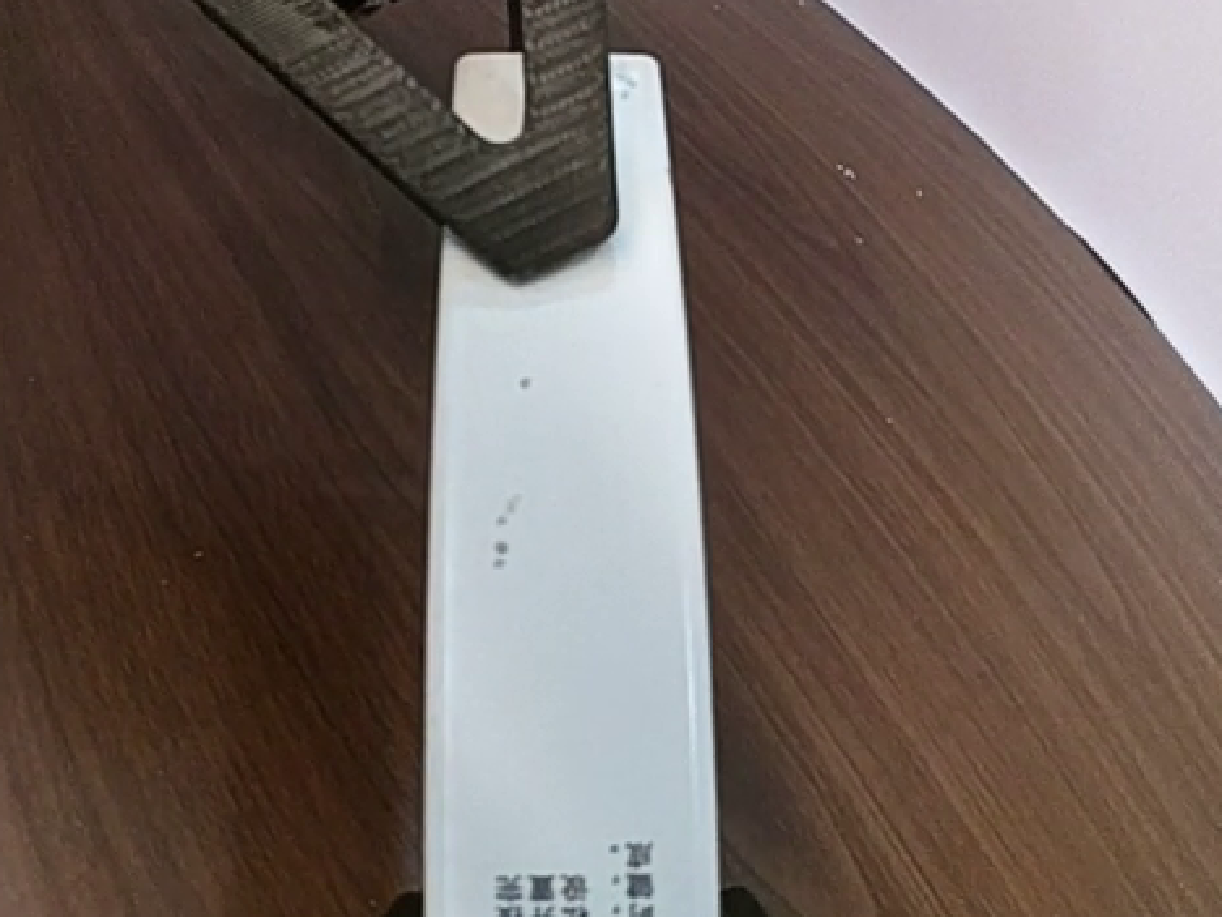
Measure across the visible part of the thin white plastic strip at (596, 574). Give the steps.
Actual size: about 2.8 cm
Edges: (430, 576), (704, 573)
Size in pixels = sqrt((704 - 430)^2 + (576 - 573)^2) = 274 px
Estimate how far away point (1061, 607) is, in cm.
29.0
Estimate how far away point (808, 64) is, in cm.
47.4
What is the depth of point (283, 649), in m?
0.200
